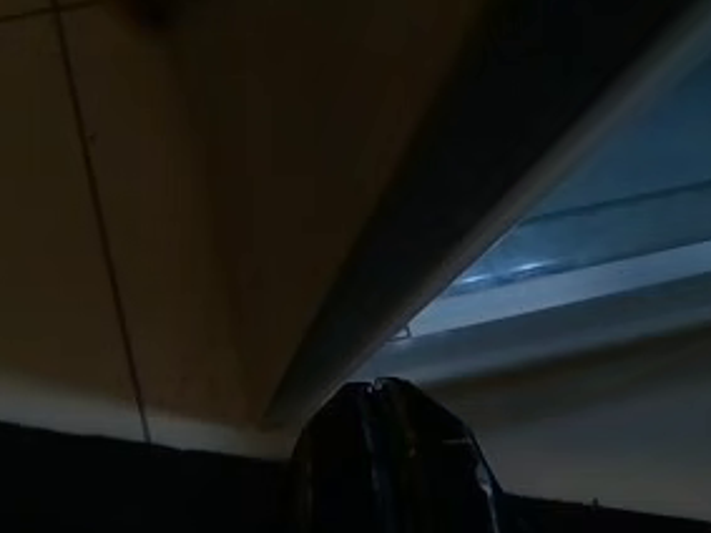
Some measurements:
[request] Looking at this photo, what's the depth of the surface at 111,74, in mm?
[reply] 700 mm.
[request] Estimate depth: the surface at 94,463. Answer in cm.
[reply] 63.8 cm.
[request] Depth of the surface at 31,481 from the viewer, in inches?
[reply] 24.8 in.
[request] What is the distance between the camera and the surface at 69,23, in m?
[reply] 0.707 m.
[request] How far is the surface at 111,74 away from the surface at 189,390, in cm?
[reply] 22.6 cm.
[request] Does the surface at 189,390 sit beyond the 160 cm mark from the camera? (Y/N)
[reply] N.
